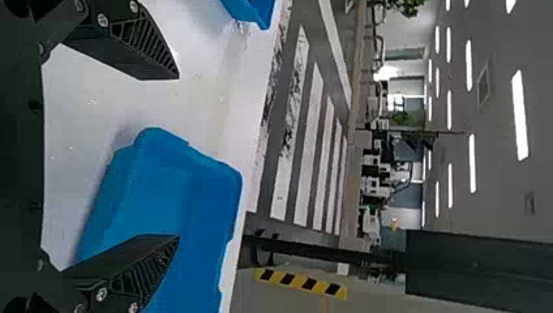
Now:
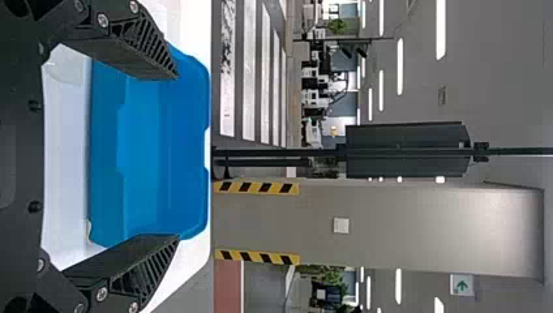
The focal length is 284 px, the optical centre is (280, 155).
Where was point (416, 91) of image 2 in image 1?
[494, 192]
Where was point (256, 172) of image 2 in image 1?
[303, 262]
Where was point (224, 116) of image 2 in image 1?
[277, 199]
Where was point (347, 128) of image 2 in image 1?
[409, 231]
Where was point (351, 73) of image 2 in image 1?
[416, 164]
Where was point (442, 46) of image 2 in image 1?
[524, 146]
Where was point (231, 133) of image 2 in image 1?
[282, 217]
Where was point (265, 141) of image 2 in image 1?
[317, 227]
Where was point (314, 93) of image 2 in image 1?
[375, 181]
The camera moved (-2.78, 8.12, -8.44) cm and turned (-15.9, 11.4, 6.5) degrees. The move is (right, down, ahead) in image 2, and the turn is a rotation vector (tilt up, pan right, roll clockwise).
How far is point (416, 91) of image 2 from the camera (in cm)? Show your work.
Match in image 1: (494, 192)
Lens distortion: small
Corrected for the turn = (494, 192) rotated by (15.9, -11.4, -6.5) degrees = (416, 94)
Shift in y = 94 - 91 = 3 px, too small to triangulate
Estimated depth ≈ 551.7 cm
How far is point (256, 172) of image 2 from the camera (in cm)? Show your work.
Match in image 1: (303, 262)
Lens distortion: small
Corrected for the turn = (303, 262) rotated by (15.9, -11.4, -6.5) degrees = (253, 179)
Shift in y = 179 - 172 = 7 px, too small to triangulate
Estimated depth ≈ 420.4 cm
